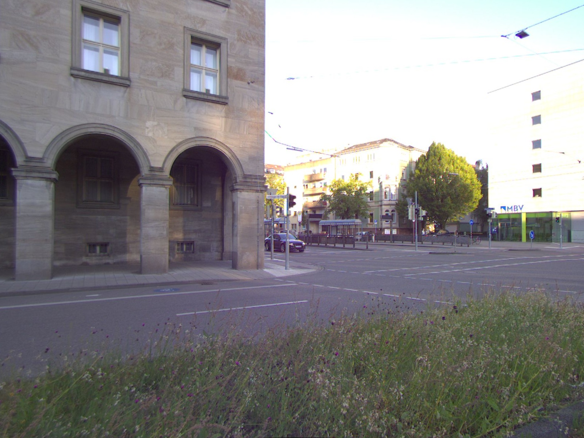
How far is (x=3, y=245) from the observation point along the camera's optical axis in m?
13.9

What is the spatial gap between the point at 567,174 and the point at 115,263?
54314 mm

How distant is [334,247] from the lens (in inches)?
1194

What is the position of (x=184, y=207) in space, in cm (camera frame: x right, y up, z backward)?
(-511, 52, -1719)

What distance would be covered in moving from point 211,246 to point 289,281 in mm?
7370

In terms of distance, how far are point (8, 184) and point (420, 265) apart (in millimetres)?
17170

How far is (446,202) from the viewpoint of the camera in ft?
175

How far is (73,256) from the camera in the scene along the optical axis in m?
15.0

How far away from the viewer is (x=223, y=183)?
59.0 ft

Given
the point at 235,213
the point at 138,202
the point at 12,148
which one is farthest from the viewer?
the point at 235,213

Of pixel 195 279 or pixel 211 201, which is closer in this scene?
pixel 195 279

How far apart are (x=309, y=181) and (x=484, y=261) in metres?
60.5

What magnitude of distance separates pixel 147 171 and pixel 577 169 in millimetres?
53339

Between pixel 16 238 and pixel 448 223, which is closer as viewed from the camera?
pixel 16 238

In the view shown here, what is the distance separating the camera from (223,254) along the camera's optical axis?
58.8 feet

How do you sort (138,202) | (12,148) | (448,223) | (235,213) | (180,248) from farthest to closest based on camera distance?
(448,223), (180,248), (235,213), (138,202), (12,148)

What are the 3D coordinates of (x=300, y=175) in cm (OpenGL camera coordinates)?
(189, 922, -7879)

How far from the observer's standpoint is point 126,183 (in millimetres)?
15990

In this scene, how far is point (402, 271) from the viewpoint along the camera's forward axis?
554 inches

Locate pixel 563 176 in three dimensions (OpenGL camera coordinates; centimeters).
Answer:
(3609, 547, -4694)

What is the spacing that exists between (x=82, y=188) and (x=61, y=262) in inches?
121

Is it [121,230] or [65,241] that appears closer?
[65,241]

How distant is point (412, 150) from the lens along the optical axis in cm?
6669
